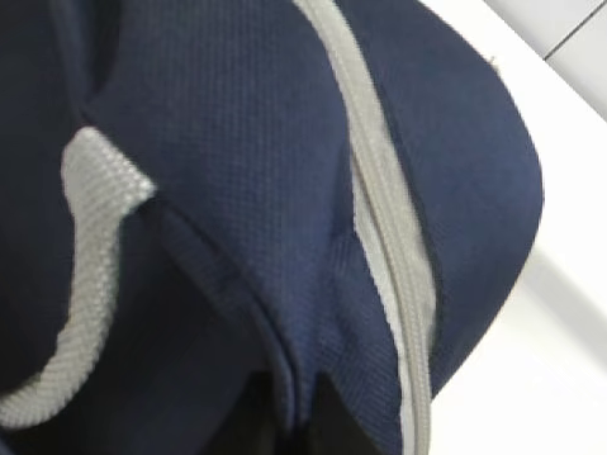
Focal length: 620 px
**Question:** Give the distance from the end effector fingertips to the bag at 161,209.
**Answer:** 0.052 metres.

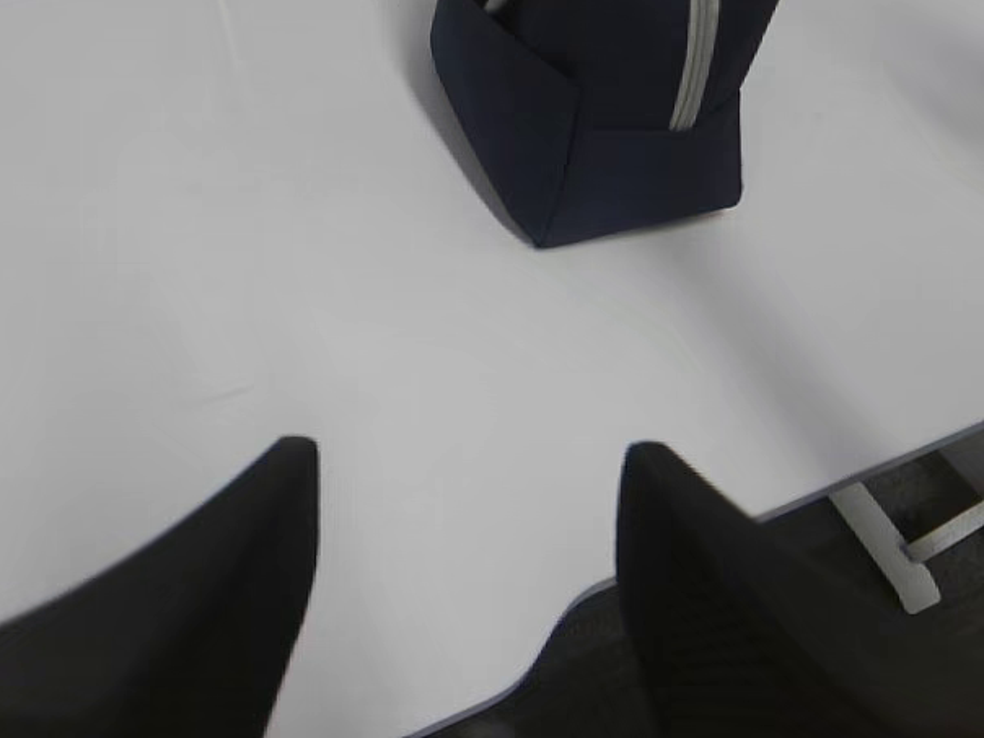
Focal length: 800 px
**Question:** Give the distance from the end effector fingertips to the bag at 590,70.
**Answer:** 0.338 metres.

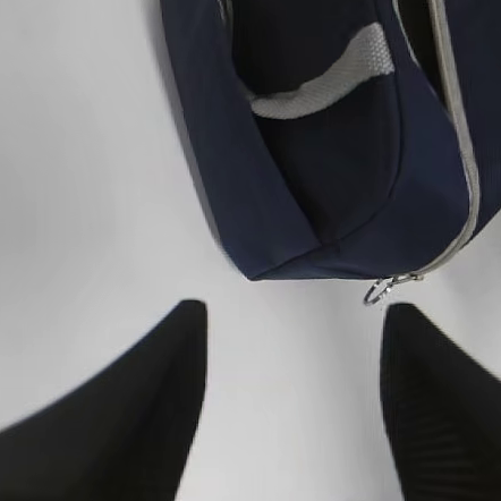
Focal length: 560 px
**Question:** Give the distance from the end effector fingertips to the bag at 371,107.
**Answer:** 0.120 metres.

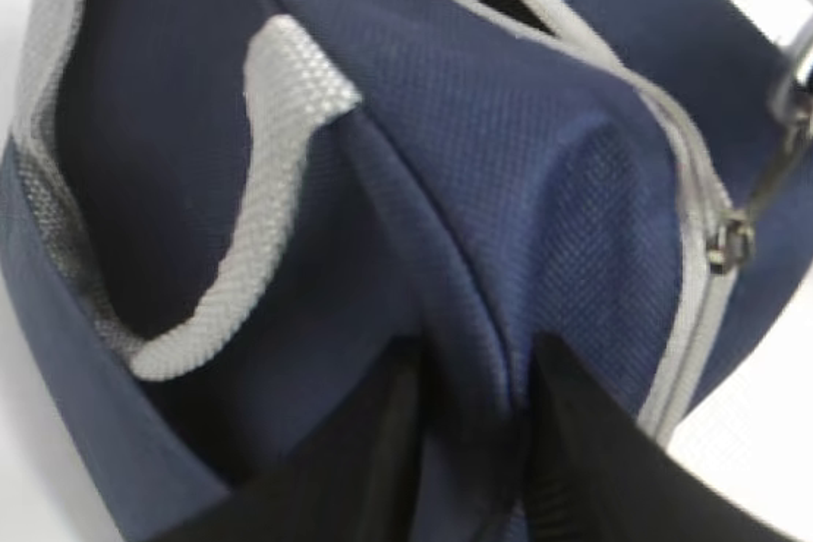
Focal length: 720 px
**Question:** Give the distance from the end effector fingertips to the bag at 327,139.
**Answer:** 0.053 metres.

